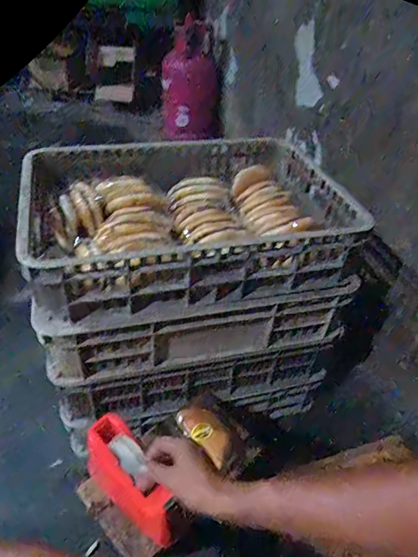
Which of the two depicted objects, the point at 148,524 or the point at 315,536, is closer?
the point at 315,536

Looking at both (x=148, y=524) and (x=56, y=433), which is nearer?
(x=148, y=524)

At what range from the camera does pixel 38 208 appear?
32.73 inches

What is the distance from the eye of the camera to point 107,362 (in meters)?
0.79

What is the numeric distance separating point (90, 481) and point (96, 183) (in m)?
0.61

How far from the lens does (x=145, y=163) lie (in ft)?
3.37

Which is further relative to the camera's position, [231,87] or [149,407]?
[231,87]

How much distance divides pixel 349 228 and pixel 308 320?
0.847ft

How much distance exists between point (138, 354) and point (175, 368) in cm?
9.9

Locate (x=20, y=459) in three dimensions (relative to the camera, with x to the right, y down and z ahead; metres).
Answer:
(-0.422, 0.406, 0.946)

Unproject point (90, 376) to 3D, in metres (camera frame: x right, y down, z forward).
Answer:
(-0.223, 0.184, 0.792)

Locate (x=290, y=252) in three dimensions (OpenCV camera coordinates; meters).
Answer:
(0.149, -0.047, 0.768)

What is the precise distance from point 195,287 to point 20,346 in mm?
508

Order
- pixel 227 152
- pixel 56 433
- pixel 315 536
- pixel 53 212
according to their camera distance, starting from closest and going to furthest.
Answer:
pixel 315 536 → pixel 53 212 → pixel 56 433 → pixel 227 152

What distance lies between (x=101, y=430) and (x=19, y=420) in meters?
0.35

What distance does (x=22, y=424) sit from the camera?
37.75 inches

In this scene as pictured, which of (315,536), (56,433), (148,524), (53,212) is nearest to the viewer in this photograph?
(315,536)

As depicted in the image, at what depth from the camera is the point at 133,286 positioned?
709 mm

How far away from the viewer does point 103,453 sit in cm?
68.6

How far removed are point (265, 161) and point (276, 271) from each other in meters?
0.42

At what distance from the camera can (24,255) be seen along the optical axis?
0.65 meters

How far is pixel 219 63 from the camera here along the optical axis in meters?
0.97

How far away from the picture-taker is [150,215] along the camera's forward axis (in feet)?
2.96
